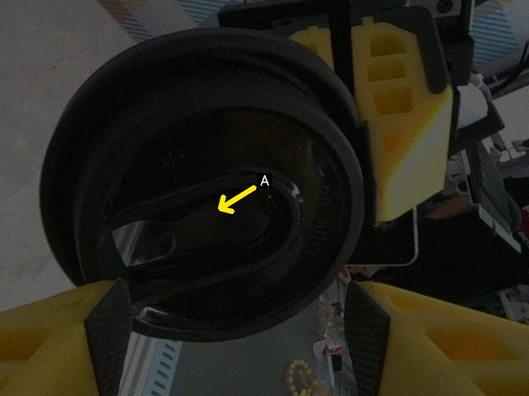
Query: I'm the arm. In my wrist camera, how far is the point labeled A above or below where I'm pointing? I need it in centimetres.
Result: 1.2 cm up
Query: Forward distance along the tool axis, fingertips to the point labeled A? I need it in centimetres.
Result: roughly 1.9 cm
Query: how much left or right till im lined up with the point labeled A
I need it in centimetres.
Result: 0.4 cm to the left
